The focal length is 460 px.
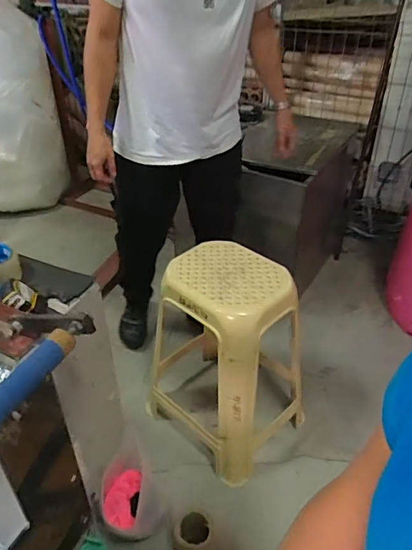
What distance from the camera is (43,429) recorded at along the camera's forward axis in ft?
2.705

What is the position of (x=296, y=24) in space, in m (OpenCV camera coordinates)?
(0.389, -1.077, 1.996)

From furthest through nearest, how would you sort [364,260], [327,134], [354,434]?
[364,260] > [327,134] > [354,434]

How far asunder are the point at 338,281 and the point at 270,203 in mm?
607

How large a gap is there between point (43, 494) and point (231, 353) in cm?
51.1

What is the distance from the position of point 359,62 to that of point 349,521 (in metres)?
2.317

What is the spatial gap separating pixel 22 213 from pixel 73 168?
15.75 inches

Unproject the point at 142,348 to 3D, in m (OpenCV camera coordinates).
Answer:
(-0.250, 0.290, 1.815)

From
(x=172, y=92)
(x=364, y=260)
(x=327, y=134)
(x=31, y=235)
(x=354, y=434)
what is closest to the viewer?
(x=172, y=92)

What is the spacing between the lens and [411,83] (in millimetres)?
2071

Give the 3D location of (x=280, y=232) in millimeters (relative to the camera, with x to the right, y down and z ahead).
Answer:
(314, -181, 1956)

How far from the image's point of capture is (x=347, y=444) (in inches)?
58.43

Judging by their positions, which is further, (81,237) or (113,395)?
(81,237)

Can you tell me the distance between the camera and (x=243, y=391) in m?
1.199

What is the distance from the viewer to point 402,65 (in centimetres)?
205.7

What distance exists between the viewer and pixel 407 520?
0.281 m

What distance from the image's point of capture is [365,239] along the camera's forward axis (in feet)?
7.789

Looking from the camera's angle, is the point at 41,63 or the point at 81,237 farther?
the point at 81,237

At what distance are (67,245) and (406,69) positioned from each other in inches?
75.92

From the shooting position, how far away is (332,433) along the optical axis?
149.7 centimetres

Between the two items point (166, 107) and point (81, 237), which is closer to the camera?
point (166, 107)

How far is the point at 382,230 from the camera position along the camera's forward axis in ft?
7.881

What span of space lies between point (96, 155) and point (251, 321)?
61.4 cm
